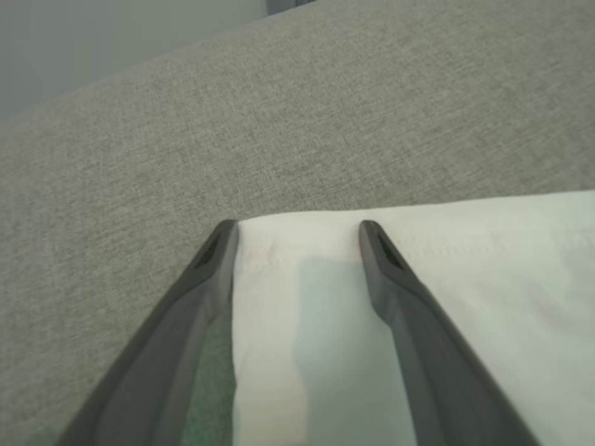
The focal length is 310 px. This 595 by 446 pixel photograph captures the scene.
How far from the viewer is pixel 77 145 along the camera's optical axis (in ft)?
0.369

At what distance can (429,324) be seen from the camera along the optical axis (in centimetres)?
7.2

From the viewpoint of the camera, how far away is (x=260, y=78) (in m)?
0.119

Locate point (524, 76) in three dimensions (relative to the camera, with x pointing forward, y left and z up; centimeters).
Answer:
(11.2, -8.6, 5.5)

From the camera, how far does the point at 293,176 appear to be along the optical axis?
104 millimetres

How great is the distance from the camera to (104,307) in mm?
90

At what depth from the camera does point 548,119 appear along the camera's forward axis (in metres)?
0.106

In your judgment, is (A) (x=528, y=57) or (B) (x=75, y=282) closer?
(B) (x=75, y=282)

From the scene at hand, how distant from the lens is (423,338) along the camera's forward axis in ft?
0.227

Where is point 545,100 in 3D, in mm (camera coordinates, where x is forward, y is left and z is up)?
(108, -90, 45)

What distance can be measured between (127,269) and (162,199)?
25 millimetres

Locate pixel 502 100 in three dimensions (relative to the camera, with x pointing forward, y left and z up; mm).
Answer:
(109, -75, 45)

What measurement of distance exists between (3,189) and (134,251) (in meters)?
0.063

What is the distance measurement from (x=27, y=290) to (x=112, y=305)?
3.1 centimetres

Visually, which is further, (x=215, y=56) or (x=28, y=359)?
(x=215, y=56)

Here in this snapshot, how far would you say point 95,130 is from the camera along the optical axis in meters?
0.114

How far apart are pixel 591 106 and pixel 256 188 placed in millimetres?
125

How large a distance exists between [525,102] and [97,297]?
16.0cm

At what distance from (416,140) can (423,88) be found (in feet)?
0.076

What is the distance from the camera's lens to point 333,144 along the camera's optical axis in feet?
0.351
